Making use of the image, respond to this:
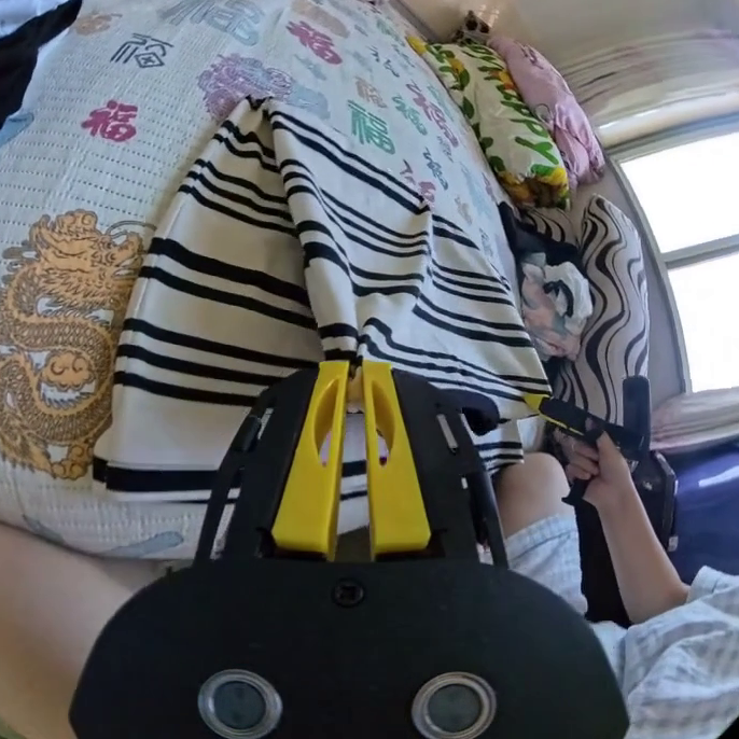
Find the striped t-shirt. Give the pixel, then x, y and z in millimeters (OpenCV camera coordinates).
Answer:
(288, 280), at (-67, -73, 238)

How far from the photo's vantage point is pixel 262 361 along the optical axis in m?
0.220

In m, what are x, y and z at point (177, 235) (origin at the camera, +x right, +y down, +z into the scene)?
(-0.138, -0.096, 0.178)

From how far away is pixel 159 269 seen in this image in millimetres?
166

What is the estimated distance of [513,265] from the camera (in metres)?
0.802

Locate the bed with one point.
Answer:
[52, 183]

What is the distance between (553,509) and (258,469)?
627mm

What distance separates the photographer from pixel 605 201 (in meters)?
0.915

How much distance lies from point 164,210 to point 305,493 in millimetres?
232

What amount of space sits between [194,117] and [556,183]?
4.431ft

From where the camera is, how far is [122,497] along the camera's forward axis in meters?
0.124

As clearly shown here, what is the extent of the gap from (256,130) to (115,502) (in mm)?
339

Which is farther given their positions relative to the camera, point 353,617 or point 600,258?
point 600,258

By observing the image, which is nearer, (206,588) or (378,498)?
(206,588)

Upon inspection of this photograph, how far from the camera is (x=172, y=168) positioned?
181 millimetres

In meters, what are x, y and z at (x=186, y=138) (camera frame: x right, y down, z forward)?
(-0.161, -0.204, 0.188)

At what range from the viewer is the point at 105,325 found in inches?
5.71

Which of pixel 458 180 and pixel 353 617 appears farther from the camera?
pixel 458 180

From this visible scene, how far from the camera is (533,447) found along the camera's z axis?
693 millimetres
